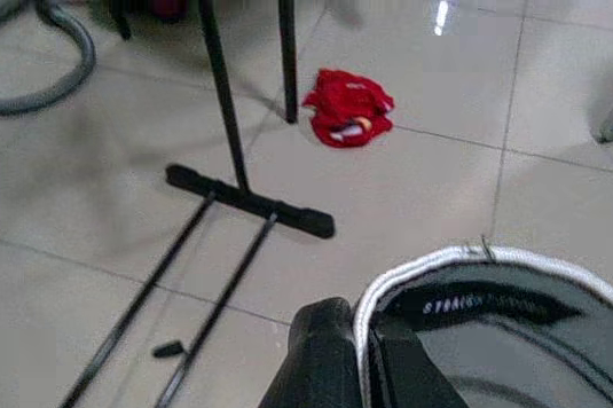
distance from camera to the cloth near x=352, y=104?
1074 mm
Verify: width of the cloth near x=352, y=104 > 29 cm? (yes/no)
no
